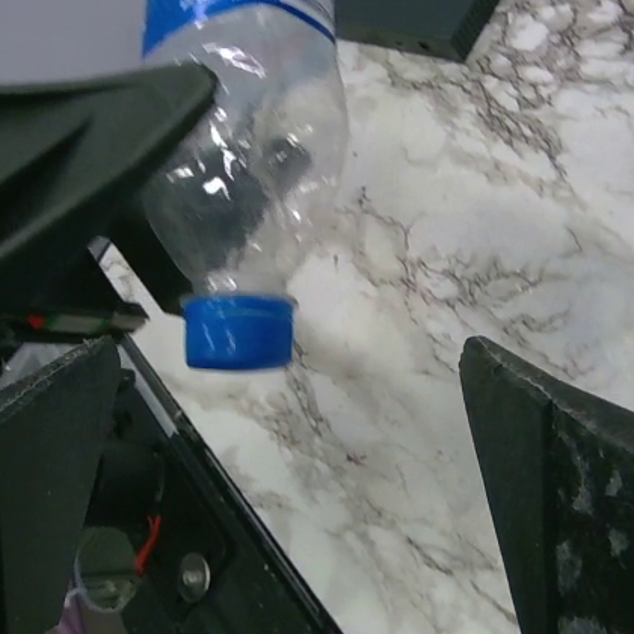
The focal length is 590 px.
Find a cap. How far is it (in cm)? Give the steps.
Position in the image: (237, 332)
Opposite edges: (186, 332), (293, 332)
Span in the image = 293 - 186 = 107 px
Actual span ≈ 2.8 cm
Depth = focal length * actual span / span in the image = 590 * 2.8 / 107 = 15.4 cm
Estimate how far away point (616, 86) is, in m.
0.335
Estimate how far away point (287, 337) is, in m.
0.159
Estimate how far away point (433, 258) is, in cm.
37.1
